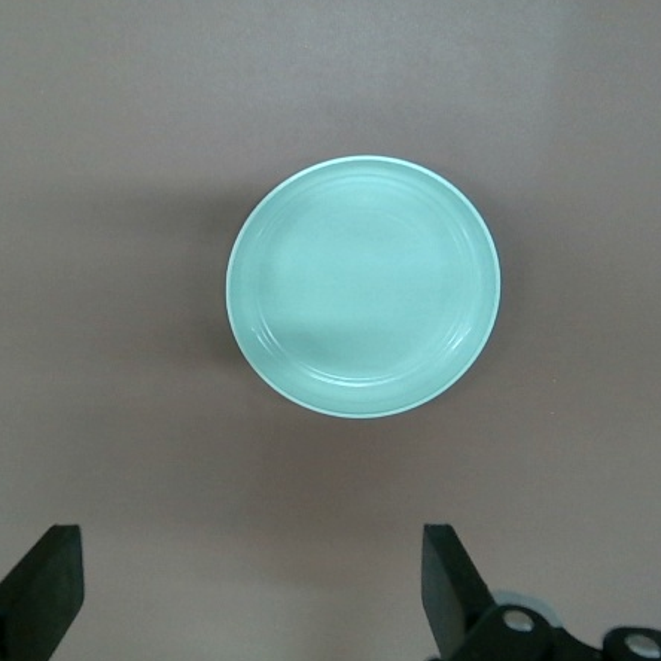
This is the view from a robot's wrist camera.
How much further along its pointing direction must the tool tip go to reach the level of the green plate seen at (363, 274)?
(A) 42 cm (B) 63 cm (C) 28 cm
C

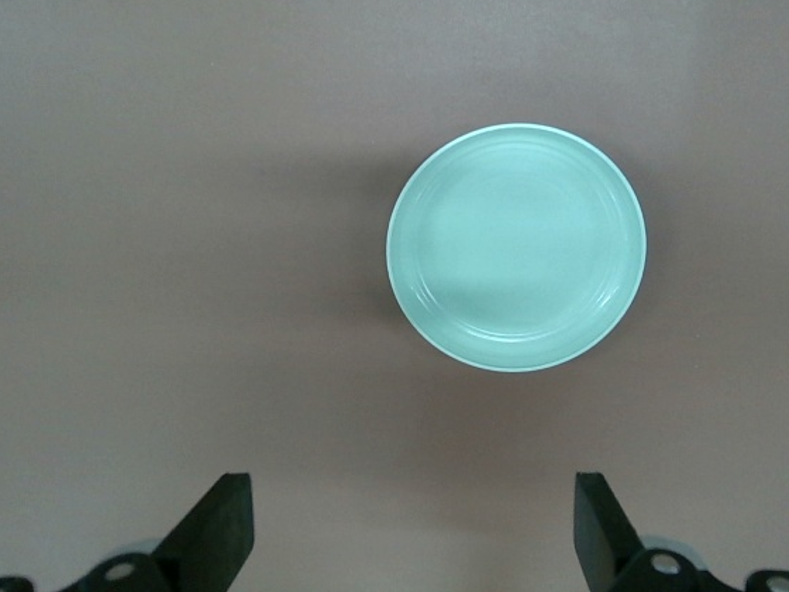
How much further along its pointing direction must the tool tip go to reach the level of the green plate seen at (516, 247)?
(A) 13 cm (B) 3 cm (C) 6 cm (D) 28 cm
D

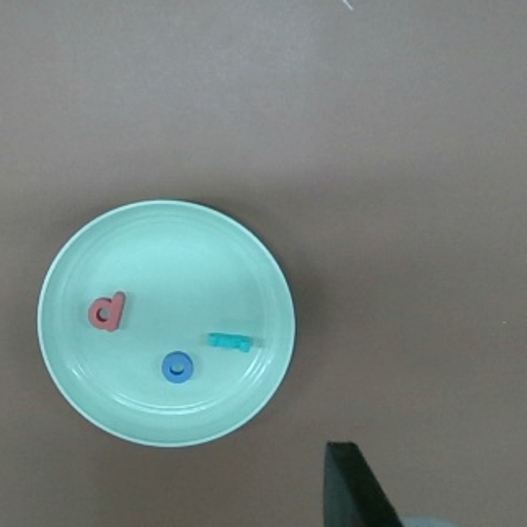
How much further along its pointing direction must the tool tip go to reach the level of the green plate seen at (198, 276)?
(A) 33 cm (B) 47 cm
A

